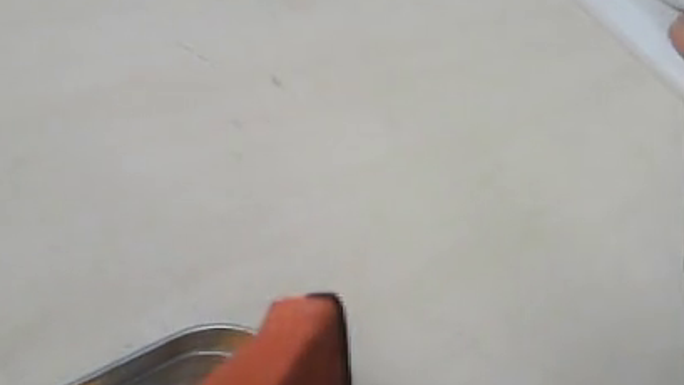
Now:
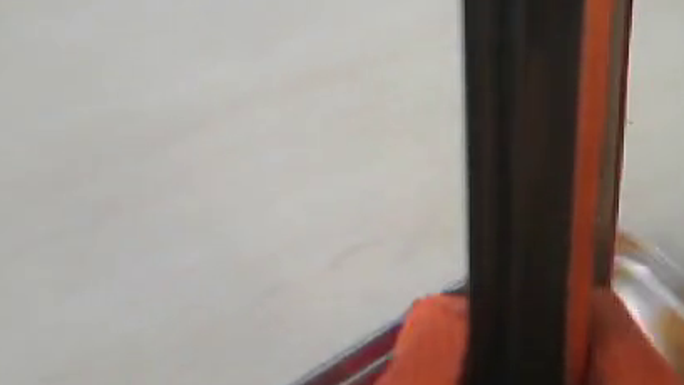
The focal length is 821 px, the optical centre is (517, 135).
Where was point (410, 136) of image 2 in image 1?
[75, 209]
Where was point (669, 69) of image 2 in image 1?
[373, 161]
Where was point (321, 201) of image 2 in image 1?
out of view
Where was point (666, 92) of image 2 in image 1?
[367, 184]
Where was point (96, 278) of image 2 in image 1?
out of view
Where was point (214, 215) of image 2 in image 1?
out of view
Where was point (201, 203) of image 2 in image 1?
out of view
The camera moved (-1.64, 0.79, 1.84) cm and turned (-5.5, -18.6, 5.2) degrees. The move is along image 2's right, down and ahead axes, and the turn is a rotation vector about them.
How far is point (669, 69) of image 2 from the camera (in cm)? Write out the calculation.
Match in image 1: (373, 161)
Lens distortion: small
With the camera's turn undone = (373, 161) rotated by (5.5, 18.6, -5.2) degrees = (641, 82)
Disparity in x = 641 − 669 = -28 px
Pixels from centre = 641 − 517 = 124 px
Depth = (focal length × move right − pixels from centre × move ahead) / disparity = (821 × (-1.64) − 124 × 1.84) / (-28) = (-1346.44 − 228.16) / (-28) = -1574.6 / (-28) = 56.2 cm
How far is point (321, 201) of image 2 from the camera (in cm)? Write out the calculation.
Match in image 1: out of view, so can't triangulate
Estimated depth ≈ 41.5 cm
